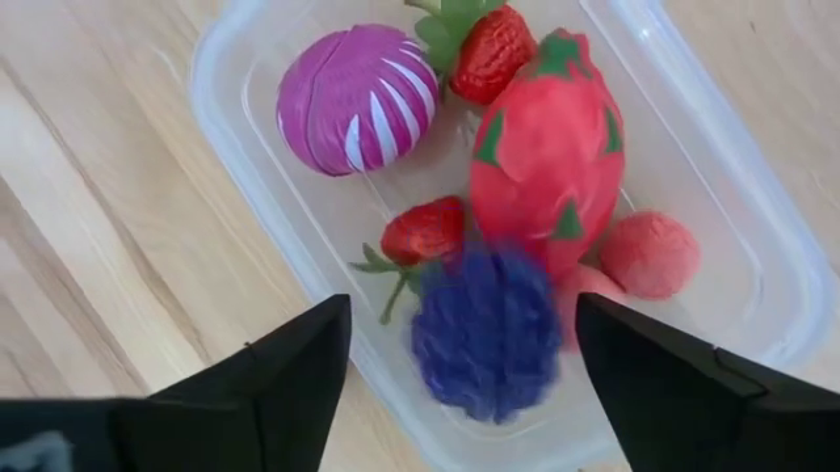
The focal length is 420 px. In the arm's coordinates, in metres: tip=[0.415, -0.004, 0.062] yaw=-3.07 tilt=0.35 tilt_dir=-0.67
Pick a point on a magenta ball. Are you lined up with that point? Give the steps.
Magenta ball: at (357, 102)
Going straight down, the gripper lands at: (467, 302)
Offset right in the picture ≈ -0.035 m
Offset up in the picture ≈ 0.057 m
Picture right, in the arm's axes = (cos(yaw), sin(yaw)) = (cos(-3.07), sin(-3.07)) = (-0.997, -0.072)
Picture up, in the arm's axes = (-sin(yaw), cos(yaw)) = (0.072, -0.997)
Move = offset right * picture right + offset up * picture up = -0.035 * (-0.997, -0.072) + 0.057 * (0.072, -0.997) = (0.039, -0.054) m
Target = tip + move = (0.415, -0.004) + (0.039, -0.054) = (0.454, -0.058) m
Distance to move = sqrt(0.039^2 + (-0.054)^2) = 0.067 m
Lined up (within 0.02 m)? 0.067 >= 0.02, so no
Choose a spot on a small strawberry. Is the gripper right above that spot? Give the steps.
Small strawberry: at (474, 33)
Going straight down, the gripper lands at: (467, 302)
Offset right in the picture ≈ -0.004 m
Offset up in the picture ≈ 0.081 m
Picture right, in the arm's axes = (cos(yaw), sin(yaw)) = (cos(-3.07), sin(-3.07)) = (-0.997, -0.072)
Picture up, in the arm's axes = (-sin(yaw), cos(yaw)) = (0.072, -0.997)
Move = offset right * picture right + offset up * picture up = -0.004 * (-0.997, -0.072) + 0.081 * (0.072, -0.997) = (0.010, -0.080) m
Target = tip + move = (0.415, -0.004) + (0.010, -0.080) = (0.425, -0.084) m
Distance to move = sqrt(0.010^2 + (-0.080)^2) = 0.081 m
Lined up (within 0.02 m)? 0.081 >= 0.02, so no
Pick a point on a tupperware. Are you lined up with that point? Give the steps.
Tupperware: at (754, 306)
Going straight down, the gripper lands at: (467, 302)
Offset right in the picture ≈ 0.096 m
Offset up in the picture ≈ -0.010 m
Picture right, in the arm's axes = (cos(yaw), sin(yaw)) = (cos(-3.07), sin(-3.07)) = (-0.997, -0.072)
Picture up, in the arm's axes = (-sin(yaw), cos(yaw)) = (0.072, -0.997)
Move = offset right * picture right + offset up * picture up = 0.096 * (-0.997, -0.072) + (-0.010) * (0.072, -0.997) = (-0.096, 0.003) m
Target = tip + move = (0.415, -0.004) + (-0.096, 0.003) = (0.319, -0.001) m
Distance to move = sqrt((-0.096)^2 + 0.003^2) = 0.096 m
Lined up (within 0.02 m)? 0.096 >= 0.02, so no
